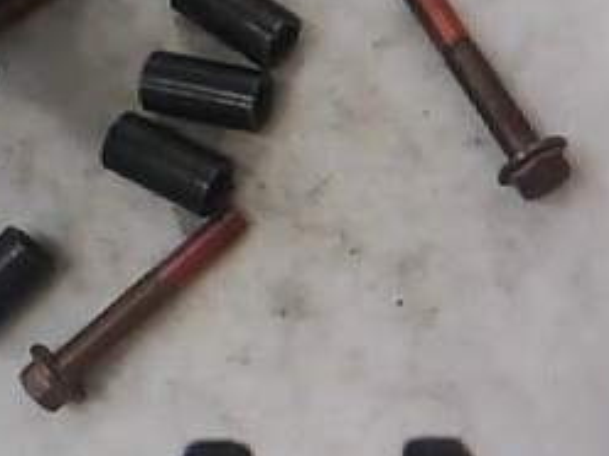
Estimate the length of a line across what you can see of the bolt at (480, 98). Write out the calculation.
True size ≈ 6.1 cm
Edge pixels: (418, 21), (554, 188)
Apparent size = √((554 − 418)² + (188 − 21)²) = 215 px
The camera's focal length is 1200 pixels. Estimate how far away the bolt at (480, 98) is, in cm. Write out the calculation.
Depth = focal length × true size ÷ apparent size = 1200 × 6.1 ÷ 215 = 34.0 cm
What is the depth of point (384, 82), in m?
0.340
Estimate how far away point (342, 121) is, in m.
0.340
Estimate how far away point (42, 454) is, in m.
0.339
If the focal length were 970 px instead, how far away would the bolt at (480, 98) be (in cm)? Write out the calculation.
Depth = focal length × true size ÷ apparent size = 970 × 6.1 ÷ 215 = 27.5 cm
